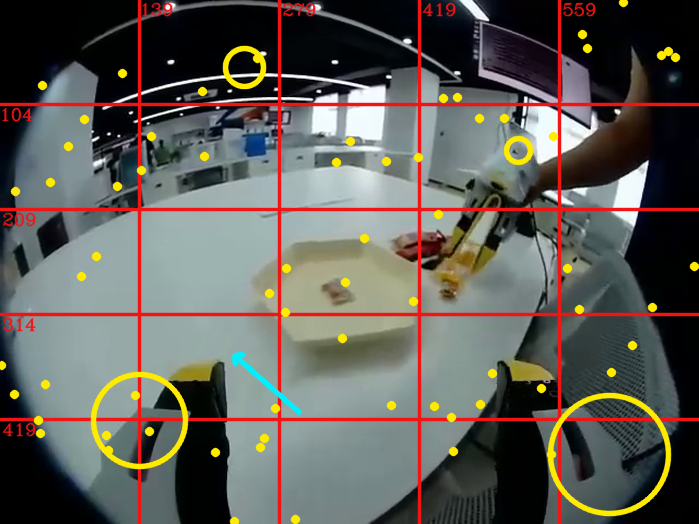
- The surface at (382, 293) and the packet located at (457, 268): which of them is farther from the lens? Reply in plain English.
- Comparing the packet located at (457, 268) and the surface at (382, 293), the more distant object is the packet located at (457, 268).
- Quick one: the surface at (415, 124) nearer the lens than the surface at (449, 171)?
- Yes.
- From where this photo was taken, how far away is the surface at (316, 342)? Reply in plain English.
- The depth of the surface at (316, 342) is 20.3cm.
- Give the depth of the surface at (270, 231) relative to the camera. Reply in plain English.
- The camera sees the surface at (270, 231) at a depth of 46.5cm.
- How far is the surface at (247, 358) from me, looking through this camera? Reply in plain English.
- The range from the camera to the surface at (247, 358) is 20.5cm.
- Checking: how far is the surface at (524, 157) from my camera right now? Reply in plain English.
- From the viewpoint of this photo, the surface at (524, 157) is 22.3cm away.
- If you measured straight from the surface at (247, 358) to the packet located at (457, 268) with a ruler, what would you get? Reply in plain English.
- The real-world distance between the surface at (247, 358) and the packet located at (457, 268) is approximately 33.4cm.
